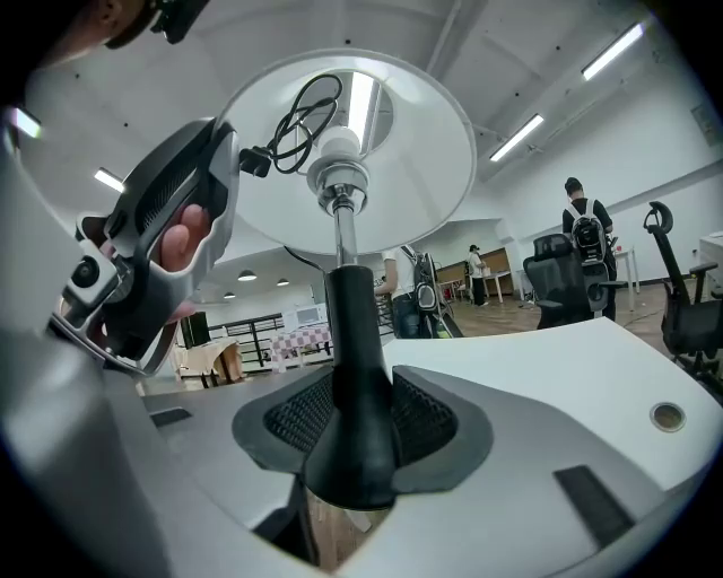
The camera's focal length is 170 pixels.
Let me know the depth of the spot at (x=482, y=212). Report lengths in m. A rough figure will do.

Roughly 3.6m.

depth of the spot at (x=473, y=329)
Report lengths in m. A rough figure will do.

Roughly 2.7m.

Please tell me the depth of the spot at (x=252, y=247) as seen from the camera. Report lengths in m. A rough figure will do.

Roughly 3.1m.

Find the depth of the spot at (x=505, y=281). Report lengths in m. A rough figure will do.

Roughly 4.1m.

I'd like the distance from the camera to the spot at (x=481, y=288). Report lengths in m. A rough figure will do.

Roughly 4.4m.

